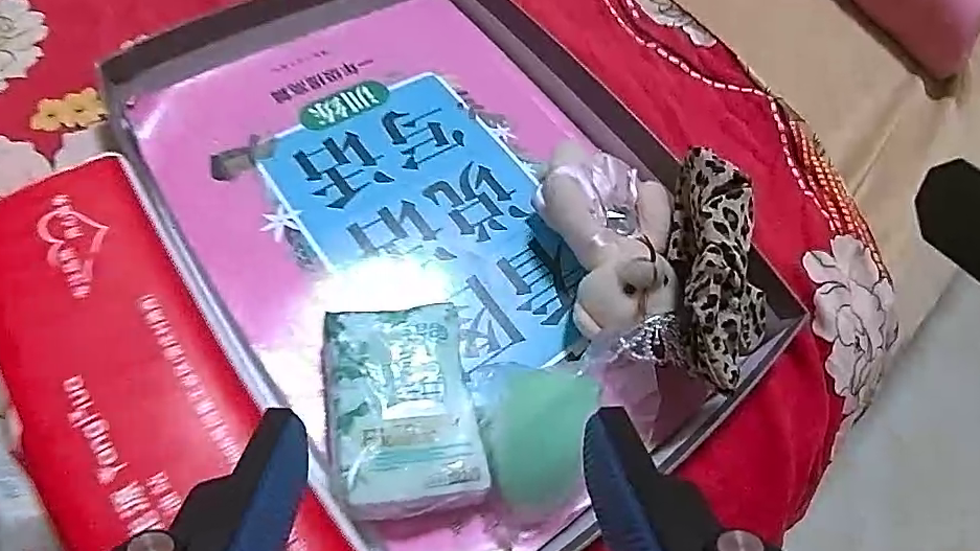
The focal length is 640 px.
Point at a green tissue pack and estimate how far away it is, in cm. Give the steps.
Location: (406, 415)
Opposite edges: (393, 311), (414, 516)
Size in the image = √((414 - 393)² + (516 - 311)²) = 206 px
Actual size ≈ 7.6 cm
Depth = focal length × actual size / size in the image = 640 × 7.6 / 206 = 23.6 cm
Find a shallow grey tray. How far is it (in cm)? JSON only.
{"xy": [269, 8], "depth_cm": 32.7}
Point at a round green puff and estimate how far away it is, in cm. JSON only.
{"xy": [539, 448], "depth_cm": 22.0}
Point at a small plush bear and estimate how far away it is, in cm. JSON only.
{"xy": [602, 235], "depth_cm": 28.0}
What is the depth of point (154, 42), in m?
0.293
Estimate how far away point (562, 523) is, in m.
0.237
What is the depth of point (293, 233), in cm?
28.4
